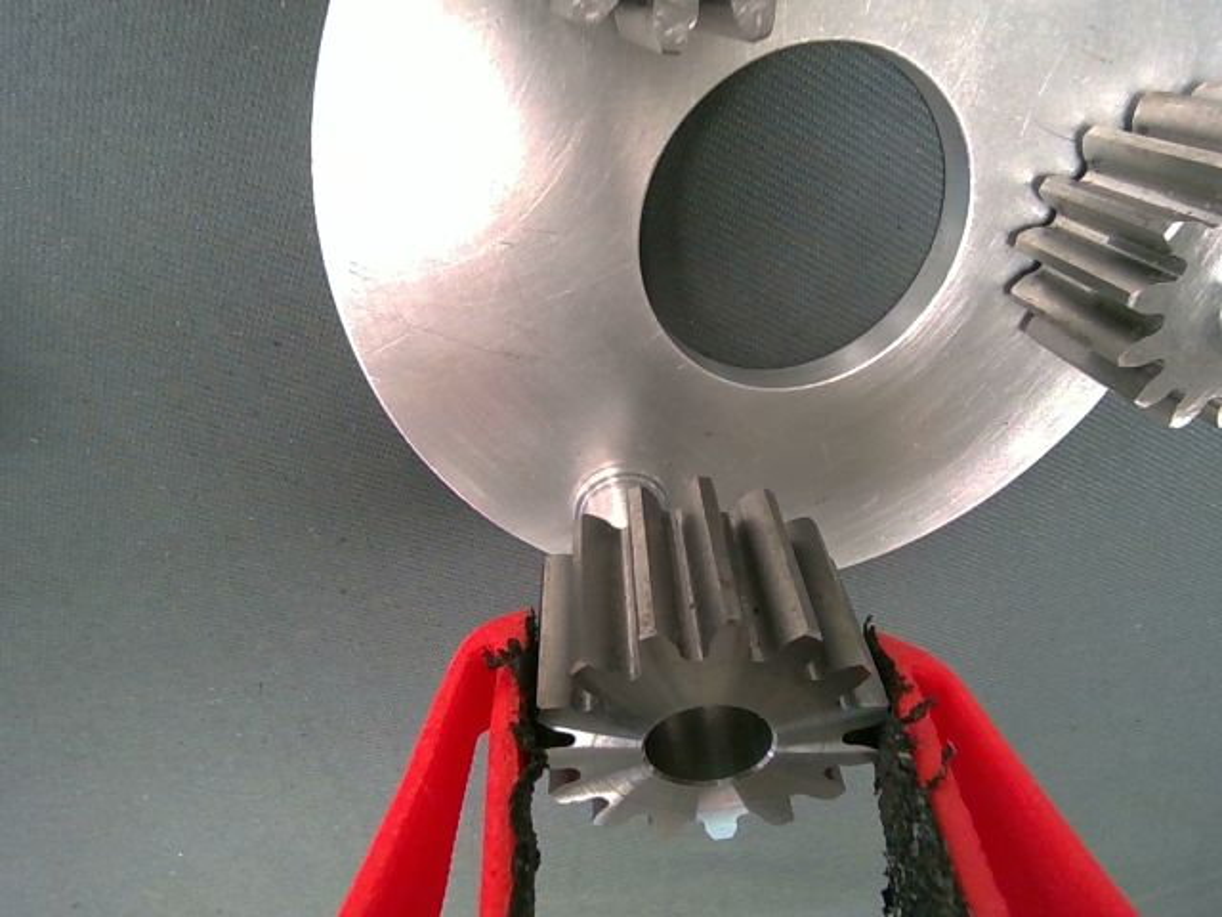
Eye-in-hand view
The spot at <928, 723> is 69 mm above the tabletop.
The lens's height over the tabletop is 113 mm.
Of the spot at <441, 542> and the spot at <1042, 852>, the spot at <441, 542> is lower.
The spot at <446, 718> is 62 mm above the tabletop.
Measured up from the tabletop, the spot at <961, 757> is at 74 mm.
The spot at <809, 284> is 0 mm above the tabletop.
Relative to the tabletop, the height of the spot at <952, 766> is 74 mm.
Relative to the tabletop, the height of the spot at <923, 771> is 74 mm.
